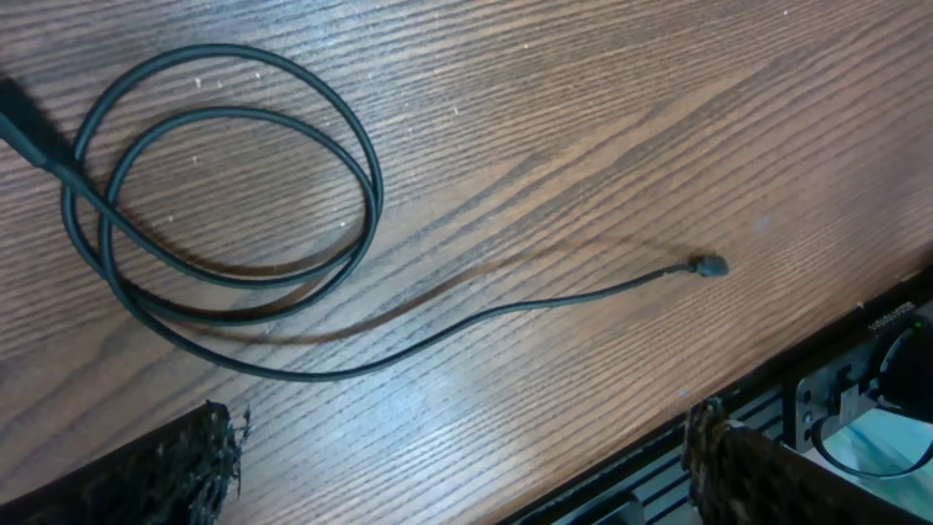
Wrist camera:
1. Measured only along the gripper's pointing direction, how far away from the fingertips is the small plug seen at (x=710, y=267) in inches? No need to be exact.
7
2. Which way is the small plug seen at (x=710, y=267) from the fingertips, left or right, and how far in inches? No need to be exact. Use signs: + is left.
-6
